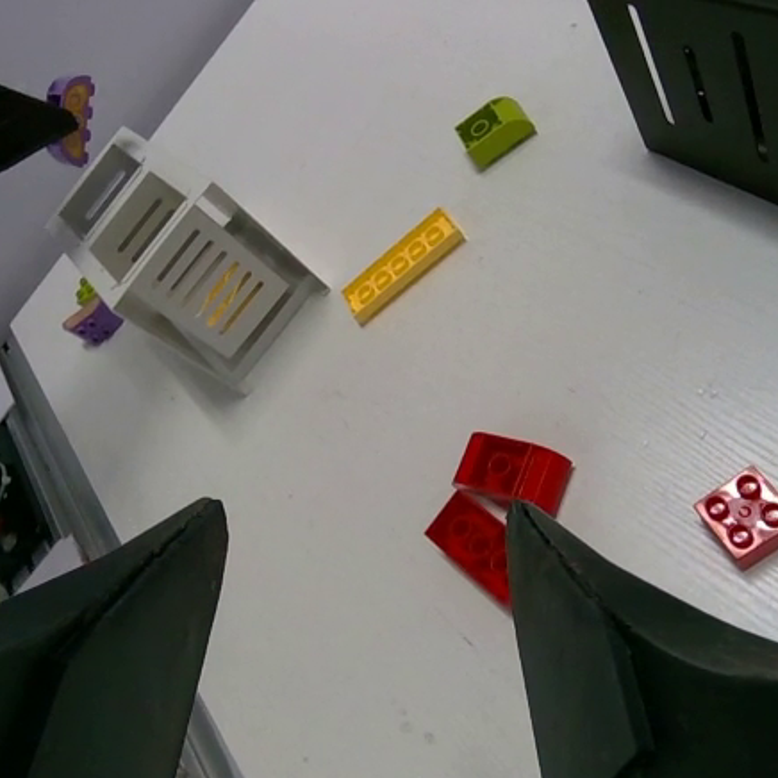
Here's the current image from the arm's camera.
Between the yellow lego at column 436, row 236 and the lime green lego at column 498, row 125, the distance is 9.4cm.
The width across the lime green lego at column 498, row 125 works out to 4.6cm.
